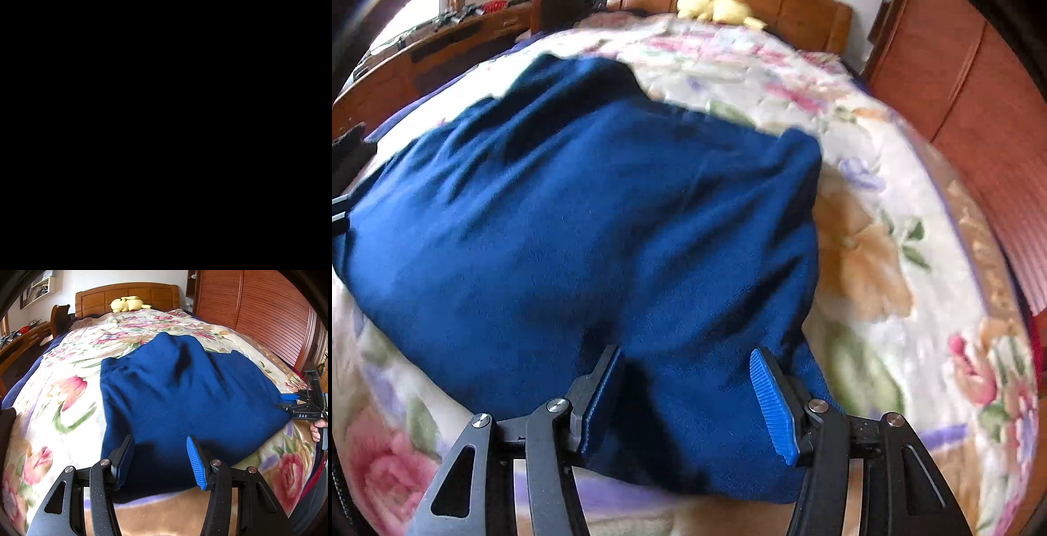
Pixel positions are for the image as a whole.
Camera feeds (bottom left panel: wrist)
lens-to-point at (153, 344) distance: 29.0 centimeters
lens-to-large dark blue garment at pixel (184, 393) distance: 21.5 centimeters
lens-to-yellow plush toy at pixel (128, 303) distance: 101.9 centimeters
